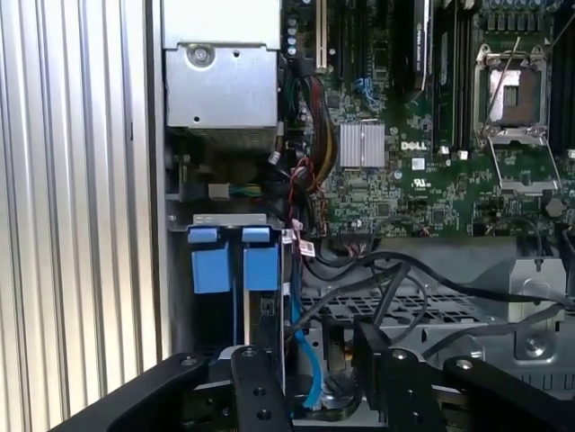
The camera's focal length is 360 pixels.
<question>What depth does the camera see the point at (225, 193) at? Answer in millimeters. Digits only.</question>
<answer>270</answer>
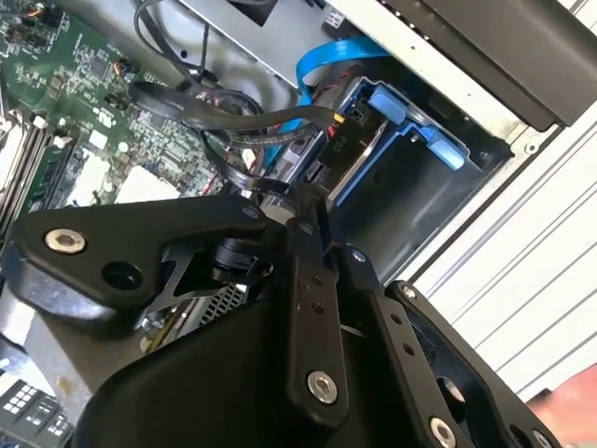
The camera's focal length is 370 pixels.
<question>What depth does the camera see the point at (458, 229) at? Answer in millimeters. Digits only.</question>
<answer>162</answer>
